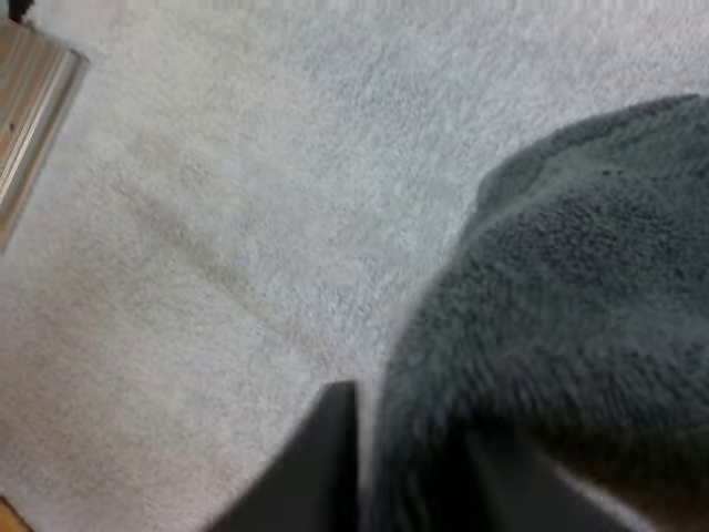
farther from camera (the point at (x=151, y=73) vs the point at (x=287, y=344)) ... point at (x=151, y=73)
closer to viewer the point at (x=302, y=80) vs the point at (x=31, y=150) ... point at (x=302, y=80)
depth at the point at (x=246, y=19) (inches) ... 15
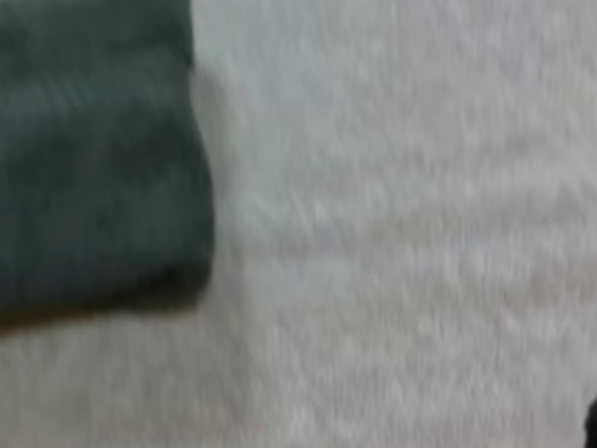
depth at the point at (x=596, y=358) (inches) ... 13
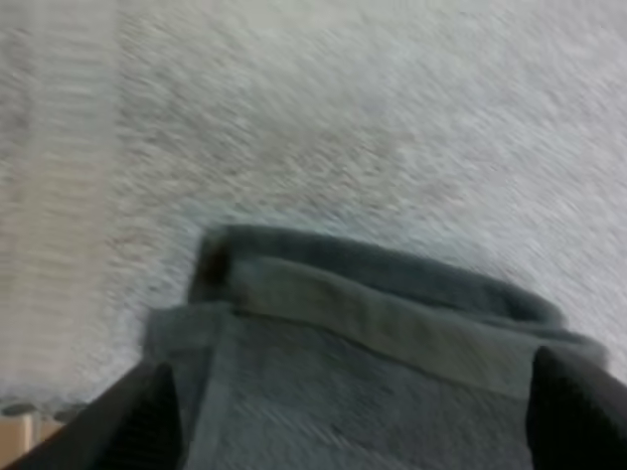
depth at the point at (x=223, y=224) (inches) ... 8
